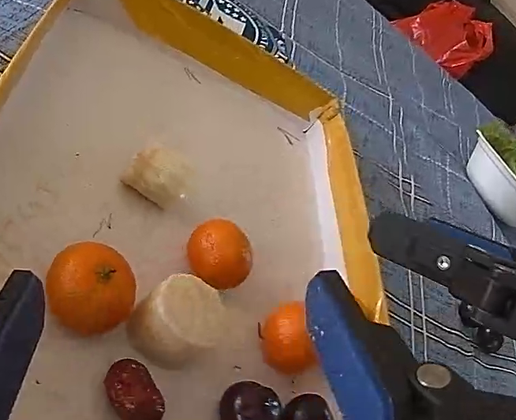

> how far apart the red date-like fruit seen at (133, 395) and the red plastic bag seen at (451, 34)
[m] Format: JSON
{"answer_m": 1.283}
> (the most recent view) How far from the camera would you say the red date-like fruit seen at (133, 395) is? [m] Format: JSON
{"answer_m": 0.172}
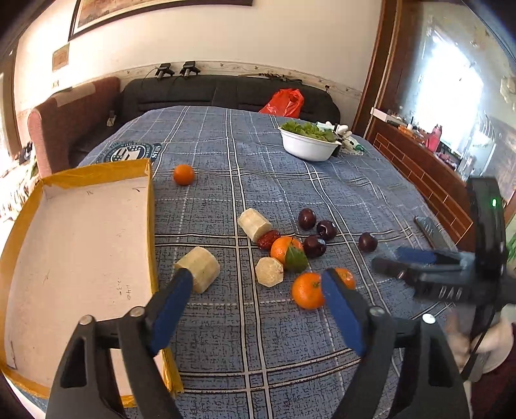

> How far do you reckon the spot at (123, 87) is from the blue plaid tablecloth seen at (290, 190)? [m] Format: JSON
{"answer_m": 1.942}
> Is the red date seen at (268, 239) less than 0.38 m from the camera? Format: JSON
{"answer": true}
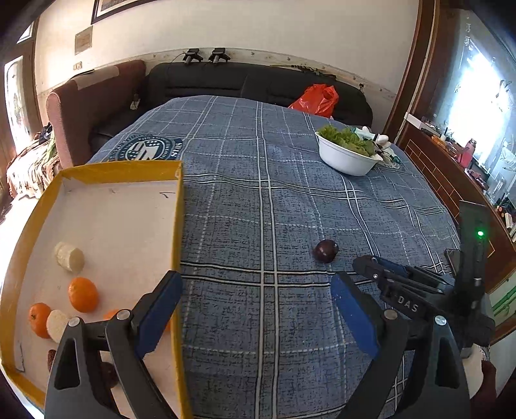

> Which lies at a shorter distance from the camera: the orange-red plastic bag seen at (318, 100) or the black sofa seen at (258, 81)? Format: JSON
{"answer": "orange-red plastic bag"}
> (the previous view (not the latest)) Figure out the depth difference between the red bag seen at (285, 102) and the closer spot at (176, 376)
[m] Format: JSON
{"answer_m": 0.914}
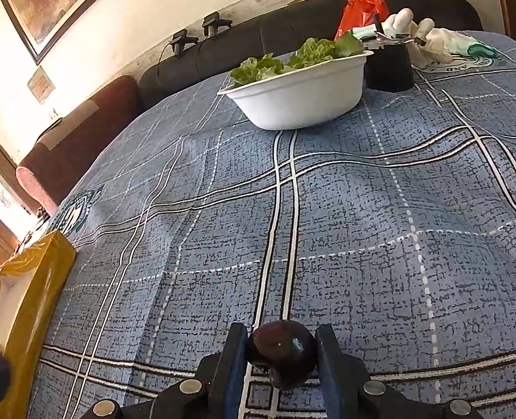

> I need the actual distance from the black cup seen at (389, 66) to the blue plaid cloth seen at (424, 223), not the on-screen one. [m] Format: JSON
{"answer_m": 0.204}
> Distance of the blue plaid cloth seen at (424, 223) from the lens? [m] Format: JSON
{"answer_m": 0.133}
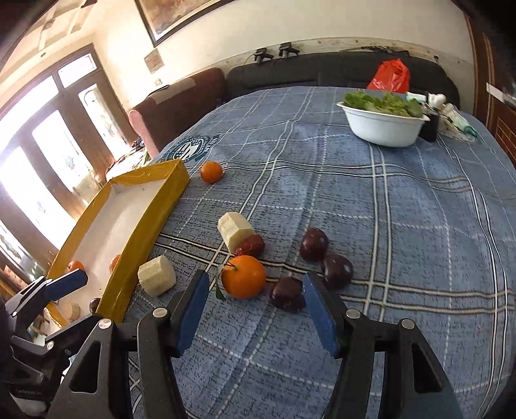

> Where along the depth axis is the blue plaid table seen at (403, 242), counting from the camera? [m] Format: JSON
{"answer_m": 0.148}
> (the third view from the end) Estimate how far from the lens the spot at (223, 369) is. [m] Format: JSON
{"answer_m": 0.132}
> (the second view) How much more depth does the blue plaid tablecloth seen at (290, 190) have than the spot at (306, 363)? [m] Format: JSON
{"answer_m": 0.194}
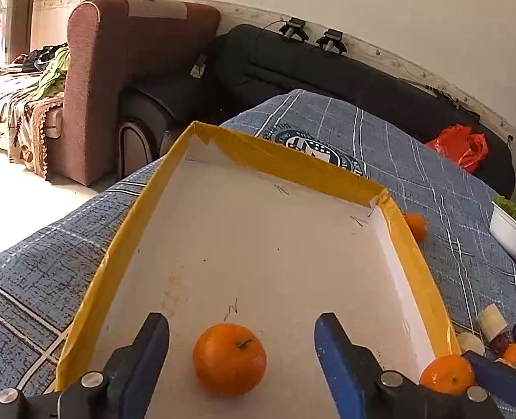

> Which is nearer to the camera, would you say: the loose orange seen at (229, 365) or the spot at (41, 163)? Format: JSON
{"answer": "loose orange seen at (229, 365)"}
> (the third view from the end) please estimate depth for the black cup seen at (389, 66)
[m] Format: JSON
{"answer_m": 0.252}
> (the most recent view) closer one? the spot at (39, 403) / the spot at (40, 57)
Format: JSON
{"answer": "spot at (39, 403)"}
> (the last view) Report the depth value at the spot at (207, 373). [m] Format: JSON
{"answer_m": 0.129}
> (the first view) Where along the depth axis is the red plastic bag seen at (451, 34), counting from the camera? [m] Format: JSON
{"answer_m": 1.185}
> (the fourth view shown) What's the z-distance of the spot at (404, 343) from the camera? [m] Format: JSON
{"answer_m": 0.101}
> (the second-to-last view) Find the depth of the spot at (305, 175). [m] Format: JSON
{"answer_m": 0.242}
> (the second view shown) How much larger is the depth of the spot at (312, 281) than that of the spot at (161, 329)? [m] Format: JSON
{"answer_m": 0.109}
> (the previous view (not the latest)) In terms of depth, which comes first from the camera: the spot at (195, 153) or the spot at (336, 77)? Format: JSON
{"answer": "spot at (195, 153)"}
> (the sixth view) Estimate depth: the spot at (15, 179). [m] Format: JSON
{"answer_m": 1.274}
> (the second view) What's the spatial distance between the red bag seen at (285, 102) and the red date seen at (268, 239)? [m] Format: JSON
{"answer_m": 1.063}
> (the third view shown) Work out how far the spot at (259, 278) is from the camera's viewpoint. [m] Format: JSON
{"answer_m": 0.202}
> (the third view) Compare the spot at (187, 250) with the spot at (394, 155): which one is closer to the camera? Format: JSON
{"answer": "spot at (187, 250)"}
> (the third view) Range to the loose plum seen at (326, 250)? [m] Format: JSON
{"answer_m": 0.216}
